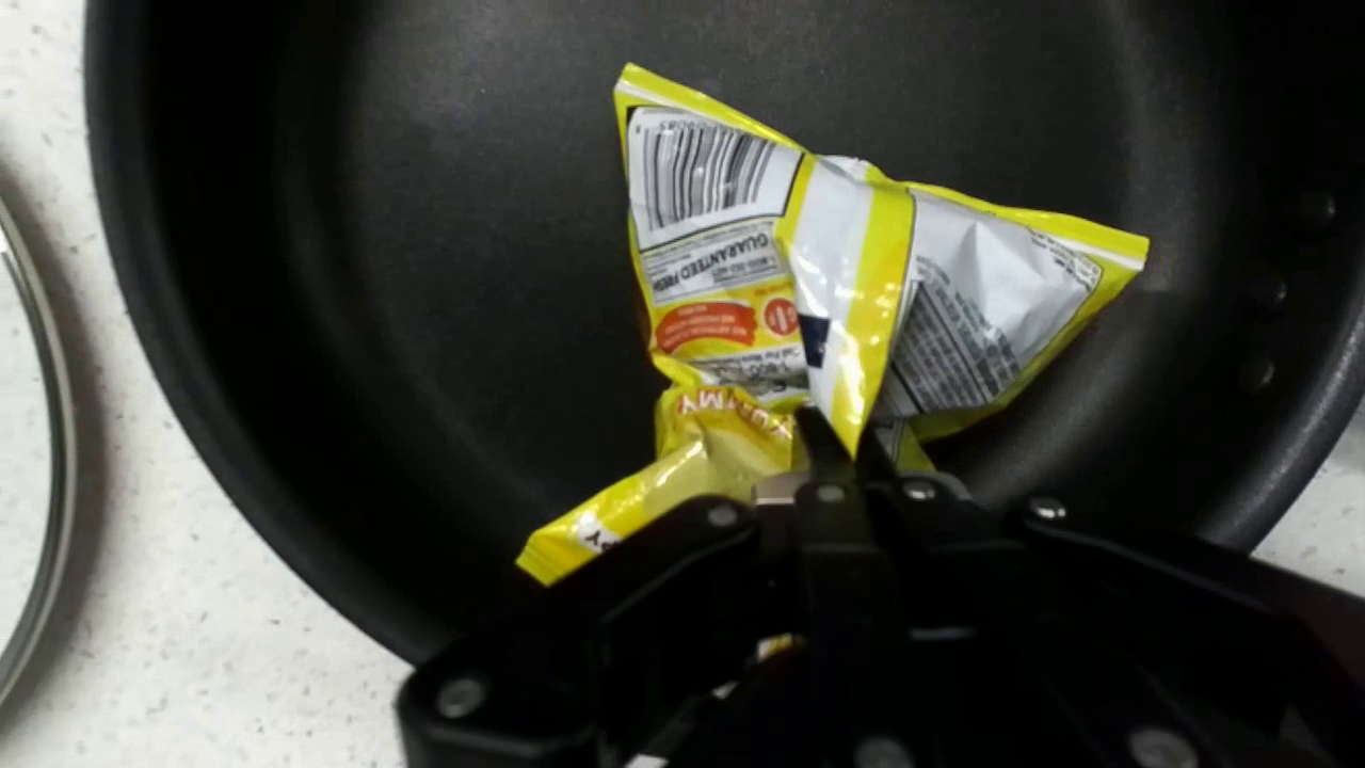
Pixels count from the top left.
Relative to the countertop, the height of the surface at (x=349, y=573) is 5.9cm.
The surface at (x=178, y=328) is 5.8cm above the countertop.
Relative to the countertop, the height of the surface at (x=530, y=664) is 14.2cm.
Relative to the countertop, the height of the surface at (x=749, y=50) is 0.0cm.
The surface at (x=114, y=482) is 0.0cm above the countertop.
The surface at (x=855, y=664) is 15.1cm above the countertop.
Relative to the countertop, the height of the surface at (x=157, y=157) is 5.3cm.
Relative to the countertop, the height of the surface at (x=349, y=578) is 6.0cm.
